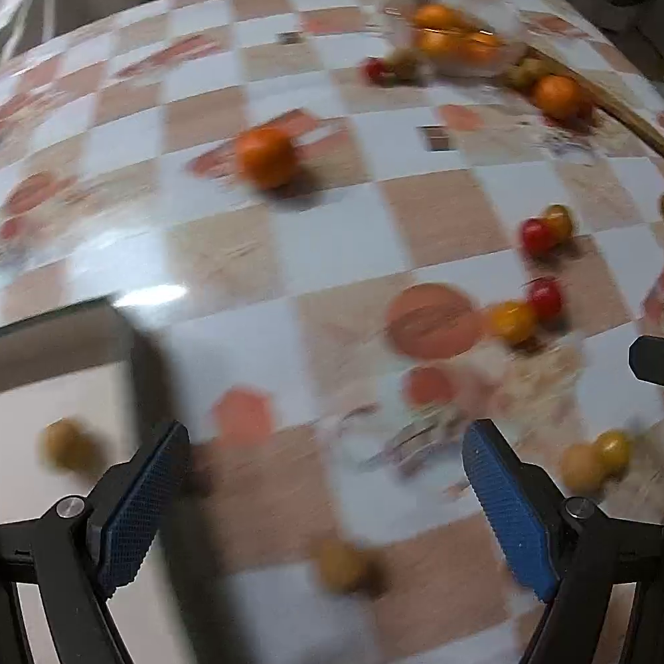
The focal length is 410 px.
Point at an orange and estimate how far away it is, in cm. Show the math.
Position in the image: (267, 160)
Edge pixels: (236, 165), (295, 150)
Span in pixels = √((295 - 236)² + (165 - 150)²) = 61 px
Real span ≈ 3.4 cm
Distance = focal length · real span / span in pixels = 410 · 3.4 / 61 = 22.9 cm
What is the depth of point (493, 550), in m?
0.157
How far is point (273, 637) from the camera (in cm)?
14.2
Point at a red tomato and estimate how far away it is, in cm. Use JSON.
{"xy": [544, 292], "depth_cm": 18.9}
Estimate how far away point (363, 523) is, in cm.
16.5
